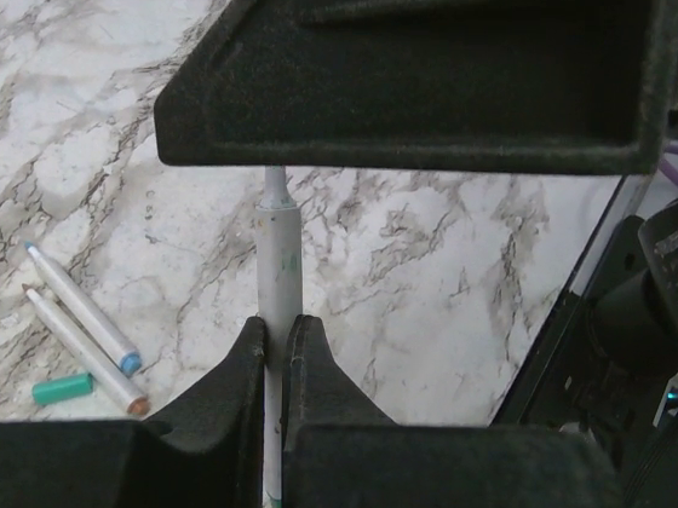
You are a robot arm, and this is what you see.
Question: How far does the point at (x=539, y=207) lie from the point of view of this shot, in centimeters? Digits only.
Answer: 41.2

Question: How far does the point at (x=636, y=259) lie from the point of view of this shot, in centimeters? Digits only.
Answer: 39.7

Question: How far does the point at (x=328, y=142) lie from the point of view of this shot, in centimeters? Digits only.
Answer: 9.0

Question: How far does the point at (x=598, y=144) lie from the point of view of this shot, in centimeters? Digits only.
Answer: 7.3

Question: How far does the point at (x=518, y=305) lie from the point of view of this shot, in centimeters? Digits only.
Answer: 37.1

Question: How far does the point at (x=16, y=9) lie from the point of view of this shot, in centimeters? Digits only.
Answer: 41.5

